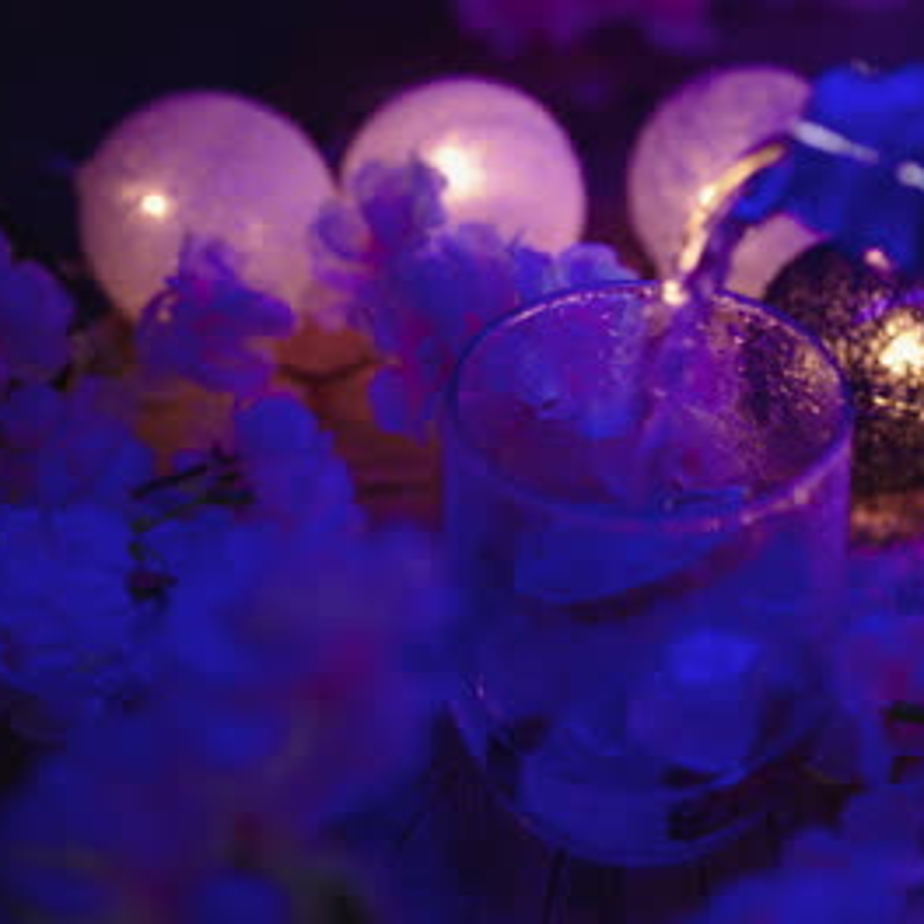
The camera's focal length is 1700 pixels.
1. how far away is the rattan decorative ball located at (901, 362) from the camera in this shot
41.0 cm.
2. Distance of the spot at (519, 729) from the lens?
33.9 cm.
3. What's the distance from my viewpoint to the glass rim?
29.9 cm.
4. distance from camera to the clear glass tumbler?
31.4 cm.
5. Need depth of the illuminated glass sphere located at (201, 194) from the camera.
46.1 cm.
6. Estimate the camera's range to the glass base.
33.1 cm.
